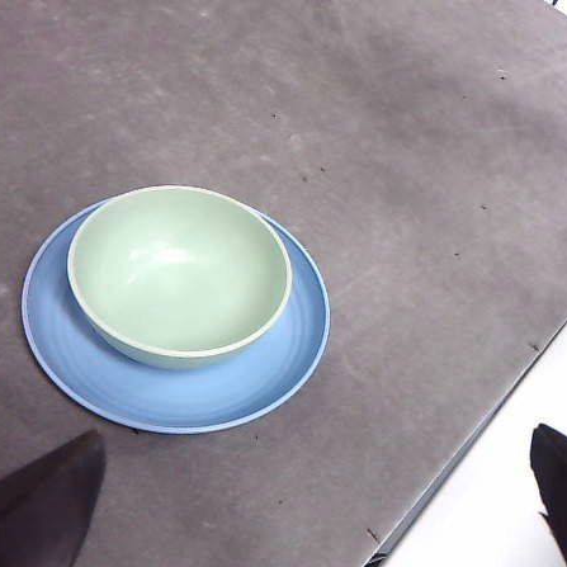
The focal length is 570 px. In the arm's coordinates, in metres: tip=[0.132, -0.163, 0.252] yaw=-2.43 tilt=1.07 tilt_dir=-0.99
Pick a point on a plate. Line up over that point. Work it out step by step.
Plate: pixel (287, 368)
Where the gripper would land: below the picture
Error right in the picture ≈ 0.025 m
Error up in the picture ≈ 0.167 m
Picture right, in the arm's axes = (cos(yaw), sin(yaw)) = (cos(-2.43), sin(-2.43)) = (-0.757, -0.653)
Picture up, in the arm's axes = (-sin(yaw), cos(yaw)) = (0.653, -0.757)
Move = error right * picture right + error up * picture up = 0.025 * (-0.757, -0.653) + 0.167 * (0.653, -0.757) = (0.090, -0.143) m
New position = tip + move = (0.132, -0.163) + (0.090, -0.143) = (0.222, -0.306) m
Length of the move = sqrt(0.090^2 + (-0.143)^2) = 0.169 m
Lined up to begin with (within 0.02 m)? 0.169 >= 0.02, so no
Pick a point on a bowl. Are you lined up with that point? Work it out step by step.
Bowl: pixel (180, 274)
Where the gripper would land: below the picture
Error right in the picture ≈ -0.058 m
Error up in the picture ≈ 0.237 m
Picture right, in the arm's axes = (cos(yaw), sin(yaw)) = (cos(-2.43), sin(-2.43)) = (-0.757, -0.653)
Picture up, in the arm's axes = (-sin(yaw), cos(yaw)) = (0.653, -0.757)
Move = error right * picture right + error up * picture up = -0.058 * (-0.757, -0.653) + 0.237 * (0.653, -0.757) = (0.199, -0.142) m
New position = tip + move = (0.132, -0.163) + (0.199, -0.142) = (0.331, -0.305) m
Length of the move = sqrt(0.199^2 + (-0.142)^2) = 0.244 m
Lined up (within 0.02 m)? 0.244 >= 0.02, so no
